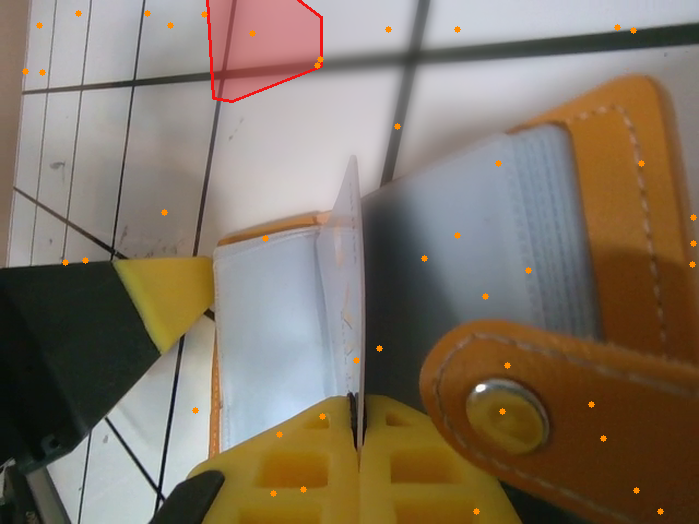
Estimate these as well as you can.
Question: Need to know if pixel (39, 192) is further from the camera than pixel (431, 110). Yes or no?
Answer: Yes

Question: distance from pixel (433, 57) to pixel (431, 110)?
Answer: 1.4 centimeters

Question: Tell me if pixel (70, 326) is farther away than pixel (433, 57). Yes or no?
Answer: Yes

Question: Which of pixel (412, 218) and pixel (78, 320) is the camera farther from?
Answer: Pixel (78, 320)

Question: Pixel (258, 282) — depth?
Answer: 14.5 centimeters

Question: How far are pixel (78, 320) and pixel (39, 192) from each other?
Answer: 32.8 centimeters

